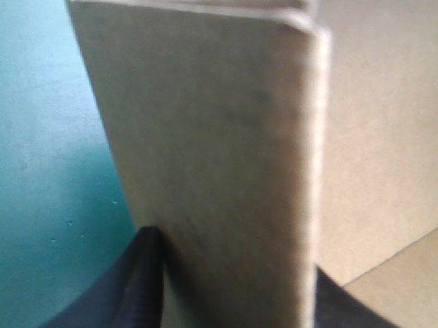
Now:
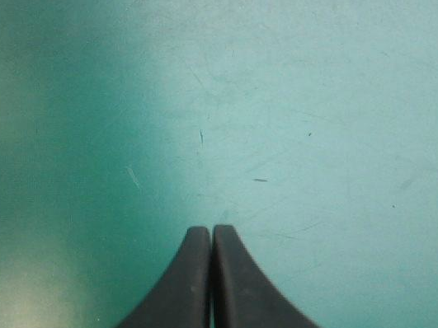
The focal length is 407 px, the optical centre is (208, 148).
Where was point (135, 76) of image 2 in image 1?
out of view
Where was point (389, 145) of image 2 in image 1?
out of view
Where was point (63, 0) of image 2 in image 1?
out of view
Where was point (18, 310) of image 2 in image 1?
out of view
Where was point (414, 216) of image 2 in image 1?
out of view
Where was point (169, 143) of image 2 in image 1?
out of view
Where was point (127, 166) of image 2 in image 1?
out of view
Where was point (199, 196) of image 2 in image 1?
out of view
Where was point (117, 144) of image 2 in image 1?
out of view
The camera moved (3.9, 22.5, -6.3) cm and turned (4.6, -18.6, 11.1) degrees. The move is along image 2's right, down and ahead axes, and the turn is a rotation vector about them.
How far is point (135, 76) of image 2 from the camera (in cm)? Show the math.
Same point in image 1: out of view, so can't triangulate
Depth by eye ≈ 30.0 cm
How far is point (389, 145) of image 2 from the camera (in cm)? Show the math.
Same point in image 1: out of view, so can't triangulate
Depth by eye ≈ 28.8 cm
